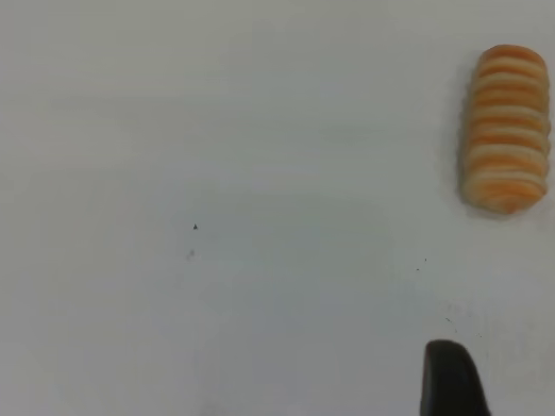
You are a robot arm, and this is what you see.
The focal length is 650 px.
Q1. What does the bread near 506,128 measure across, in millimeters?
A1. 65

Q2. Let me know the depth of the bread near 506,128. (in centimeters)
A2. 48.8

